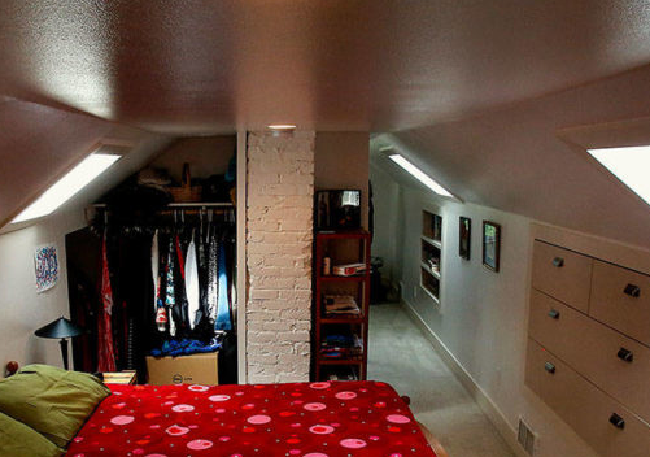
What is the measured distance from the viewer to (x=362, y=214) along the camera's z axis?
506 cm

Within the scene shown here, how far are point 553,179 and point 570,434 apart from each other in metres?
1.47

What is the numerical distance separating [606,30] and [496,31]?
0.64 ft

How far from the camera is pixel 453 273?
6.36 meters

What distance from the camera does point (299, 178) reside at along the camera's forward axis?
4.78 metres

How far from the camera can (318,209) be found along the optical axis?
16.6 ft

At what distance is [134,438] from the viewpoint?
121 inches

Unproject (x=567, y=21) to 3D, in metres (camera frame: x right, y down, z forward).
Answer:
(0.41, -0.34, 1.23)

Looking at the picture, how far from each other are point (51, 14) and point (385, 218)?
8.51m

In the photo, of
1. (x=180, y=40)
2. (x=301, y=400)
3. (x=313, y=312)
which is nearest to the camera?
(x=180, y=40)

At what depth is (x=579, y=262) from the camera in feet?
12.3

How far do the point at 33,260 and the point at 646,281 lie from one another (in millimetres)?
3460

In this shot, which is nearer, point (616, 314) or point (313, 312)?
point (616, 314)

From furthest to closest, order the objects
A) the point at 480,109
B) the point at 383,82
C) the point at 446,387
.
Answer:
the point at 446,387 > the point at 480,109 > the point at 383,82

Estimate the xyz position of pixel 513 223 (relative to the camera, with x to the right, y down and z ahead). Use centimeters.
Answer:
(129, -1, 482)

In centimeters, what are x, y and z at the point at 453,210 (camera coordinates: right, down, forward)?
(117, -13, 637)

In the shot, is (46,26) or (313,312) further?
(313,312)

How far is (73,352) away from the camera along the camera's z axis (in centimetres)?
494

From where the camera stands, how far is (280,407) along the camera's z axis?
3.44m

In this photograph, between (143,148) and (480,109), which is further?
(143,148)

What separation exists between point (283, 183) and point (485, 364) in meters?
2.15

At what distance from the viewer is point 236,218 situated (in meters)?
4.85

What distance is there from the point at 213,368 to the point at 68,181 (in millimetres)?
1812
